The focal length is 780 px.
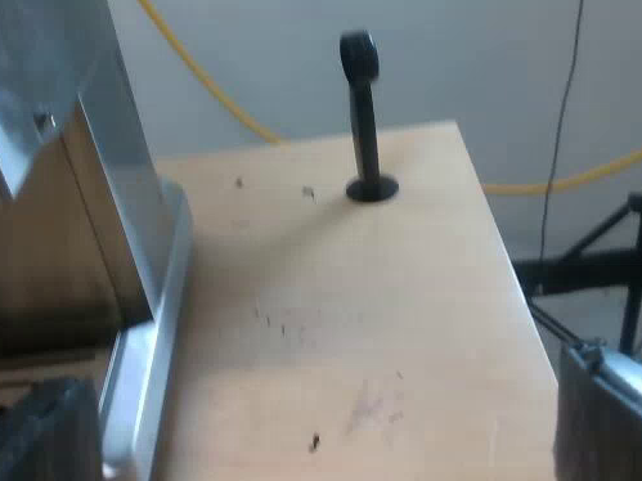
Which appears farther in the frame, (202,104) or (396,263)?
(202,104)

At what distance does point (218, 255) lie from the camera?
68.1cm

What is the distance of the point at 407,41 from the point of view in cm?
123.9

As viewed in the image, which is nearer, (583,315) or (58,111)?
(58,111)

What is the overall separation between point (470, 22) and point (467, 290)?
730mm

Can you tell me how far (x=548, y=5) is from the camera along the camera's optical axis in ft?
3.966

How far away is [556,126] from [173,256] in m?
0.914

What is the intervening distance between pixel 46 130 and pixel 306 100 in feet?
3.051

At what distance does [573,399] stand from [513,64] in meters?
1.230

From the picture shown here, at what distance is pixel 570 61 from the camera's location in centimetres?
126.4

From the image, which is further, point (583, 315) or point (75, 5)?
point (583, 315)

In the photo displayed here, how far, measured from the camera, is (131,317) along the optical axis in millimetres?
535

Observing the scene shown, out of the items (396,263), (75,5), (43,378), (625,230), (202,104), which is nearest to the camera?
(75,5)

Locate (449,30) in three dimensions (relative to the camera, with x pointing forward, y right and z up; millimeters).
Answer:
(1229, 200, 328)

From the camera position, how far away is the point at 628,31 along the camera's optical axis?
48.52 inches

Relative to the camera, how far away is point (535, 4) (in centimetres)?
120.7

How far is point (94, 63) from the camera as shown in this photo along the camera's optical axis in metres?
0.485

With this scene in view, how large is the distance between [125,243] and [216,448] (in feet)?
0.476

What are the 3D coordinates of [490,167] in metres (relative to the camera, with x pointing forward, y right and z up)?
(1.378, 0.297, 0.127)

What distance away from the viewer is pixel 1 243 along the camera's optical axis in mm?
493

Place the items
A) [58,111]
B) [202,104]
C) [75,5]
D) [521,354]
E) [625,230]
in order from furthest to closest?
[625,230]
[202,104]
[521,354]
[75,5]
[58,111]

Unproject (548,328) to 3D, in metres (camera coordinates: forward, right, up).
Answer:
(1.508, 0.433, -0.168)

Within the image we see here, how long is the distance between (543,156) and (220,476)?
3.360 ft
